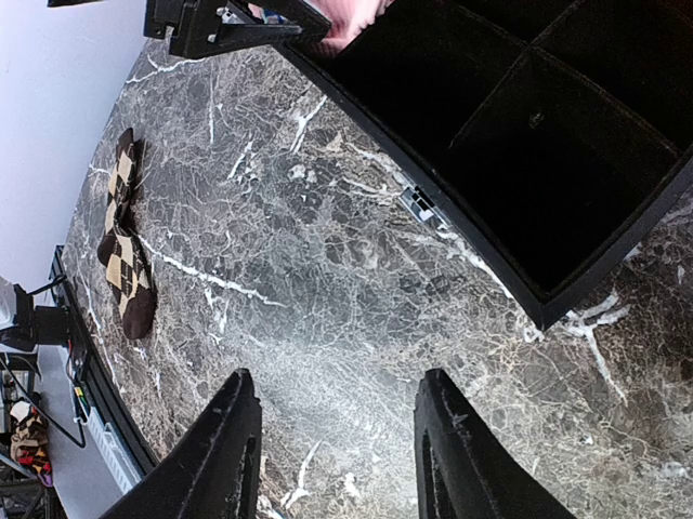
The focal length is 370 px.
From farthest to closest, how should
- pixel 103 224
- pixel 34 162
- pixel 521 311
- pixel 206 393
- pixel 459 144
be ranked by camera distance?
pixel 34 162 > pixel 103 224 > pixel 206 393 > pixel 521 311 > pixel 459 144

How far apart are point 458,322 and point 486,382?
0.036 m

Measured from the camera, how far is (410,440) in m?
0.196

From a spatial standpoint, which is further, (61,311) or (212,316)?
(61,311)

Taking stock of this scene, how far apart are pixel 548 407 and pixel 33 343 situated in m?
0.615

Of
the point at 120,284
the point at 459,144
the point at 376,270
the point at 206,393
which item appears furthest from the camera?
the point at 120,284

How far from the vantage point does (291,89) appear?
287mm

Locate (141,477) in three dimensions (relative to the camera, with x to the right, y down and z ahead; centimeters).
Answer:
(-23.0, 25.7, 34.6)

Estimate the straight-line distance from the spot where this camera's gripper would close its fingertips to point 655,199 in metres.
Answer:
0.111

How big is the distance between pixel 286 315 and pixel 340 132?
0.441 ft

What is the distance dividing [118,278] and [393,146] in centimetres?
38.9

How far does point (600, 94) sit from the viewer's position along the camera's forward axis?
0.374 ft

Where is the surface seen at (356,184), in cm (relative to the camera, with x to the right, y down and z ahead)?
(1.4, -5.0, 23.9)

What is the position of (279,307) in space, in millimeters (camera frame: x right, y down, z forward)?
(-40, 34, 260)

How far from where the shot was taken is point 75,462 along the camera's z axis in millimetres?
472

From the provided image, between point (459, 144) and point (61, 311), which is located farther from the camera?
point (61, 311)

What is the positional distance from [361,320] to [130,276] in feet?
0.982

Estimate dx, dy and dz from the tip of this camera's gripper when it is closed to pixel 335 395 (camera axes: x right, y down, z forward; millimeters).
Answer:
(-1, 56, 147)

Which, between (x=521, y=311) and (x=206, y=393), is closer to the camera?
(x=521, y=311)

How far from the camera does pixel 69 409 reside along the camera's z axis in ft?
1.595

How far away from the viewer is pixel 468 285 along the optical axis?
0.192m

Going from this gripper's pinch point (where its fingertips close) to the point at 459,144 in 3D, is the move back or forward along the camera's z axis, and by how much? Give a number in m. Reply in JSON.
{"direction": "forward", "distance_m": 0.065}

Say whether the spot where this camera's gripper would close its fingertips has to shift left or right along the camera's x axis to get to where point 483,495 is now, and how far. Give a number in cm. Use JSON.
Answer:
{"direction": "right", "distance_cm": 1.9}

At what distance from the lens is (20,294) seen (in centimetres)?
40.2

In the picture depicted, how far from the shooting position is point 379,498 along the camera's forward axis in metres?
0.199

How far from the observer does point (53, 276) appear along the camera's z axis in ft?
1.969

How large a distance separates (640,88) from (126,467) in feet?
1.958
